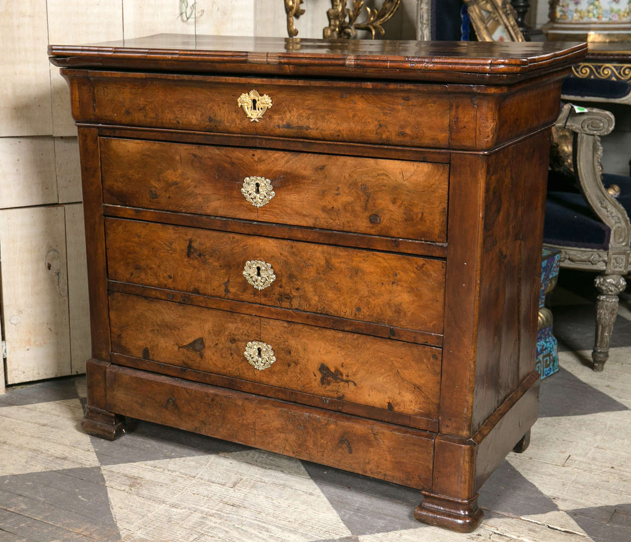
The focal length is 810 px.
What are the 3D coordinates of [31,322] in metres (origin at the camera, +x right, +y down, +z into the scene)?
(-0.89, 0.16, 2.52)

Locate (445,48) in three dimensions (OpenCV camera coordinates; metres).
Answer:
(0.30, -0.51, 1.86)

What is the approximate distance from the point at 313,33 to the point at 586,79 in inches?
39.8

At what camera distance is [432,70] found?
1.54 meters

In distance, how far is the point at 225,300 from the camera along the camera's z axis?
1.96 meters

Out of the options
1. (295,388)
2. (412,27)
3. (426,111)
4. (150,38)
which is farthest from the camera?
(412,27)

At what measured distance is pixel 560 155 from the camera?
2.59 metres

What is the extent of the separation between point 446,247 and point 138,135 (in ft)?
2.68

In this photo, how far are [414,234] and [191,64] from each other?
0.62 meters

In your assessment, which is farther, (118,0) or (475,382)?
(118,0)

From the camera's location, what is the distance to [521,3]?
379cm

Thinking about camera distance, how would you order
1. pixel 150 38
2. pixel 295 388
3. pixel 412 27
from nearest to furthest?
pixel 295 388 < pixel 150 38 < pixel 412 27

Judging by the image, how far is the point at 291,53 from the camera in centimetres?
168

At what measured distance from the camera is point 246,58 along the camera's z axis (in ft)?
5.63

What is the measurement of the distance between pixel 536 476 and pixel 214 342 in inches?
34.2

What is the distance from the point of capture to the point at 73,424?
7.52 feet

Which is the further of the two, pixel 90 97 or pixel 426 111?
pixel 90 97

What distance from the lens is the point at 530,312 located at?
202 cm

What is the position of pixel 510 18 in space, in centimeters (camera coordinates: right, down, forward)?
(79, -102, 327)

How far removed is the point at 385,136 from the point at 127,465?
1071 millimetres

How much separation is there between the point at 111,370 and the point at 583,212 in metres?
1.56

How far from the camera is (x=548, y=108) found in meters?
1.88

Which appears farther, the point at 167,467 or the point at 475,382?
the point at 167,467
